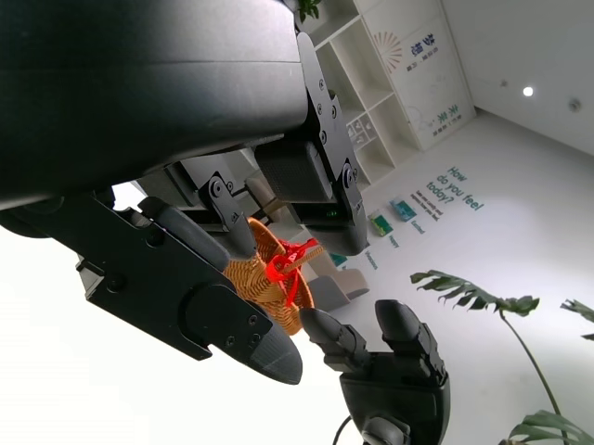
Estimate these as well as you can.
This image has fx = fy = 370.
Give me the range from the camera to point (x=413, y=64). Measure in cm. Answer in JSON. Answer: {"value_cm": 375.5}
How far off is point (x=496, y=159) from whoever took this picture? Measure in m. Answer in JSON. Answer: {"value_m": 3.553}
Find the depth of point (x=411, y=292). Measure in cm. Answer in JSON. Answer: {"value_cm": 317.3}
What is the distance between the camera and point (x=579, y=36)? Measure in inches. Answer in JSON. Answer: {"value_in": 98.0}
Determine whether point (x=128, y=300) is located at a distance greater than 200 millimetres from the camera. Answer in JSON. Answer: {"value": false}
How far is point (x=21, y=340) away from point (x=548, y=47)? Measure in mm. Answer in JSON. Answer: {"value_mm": 3545}
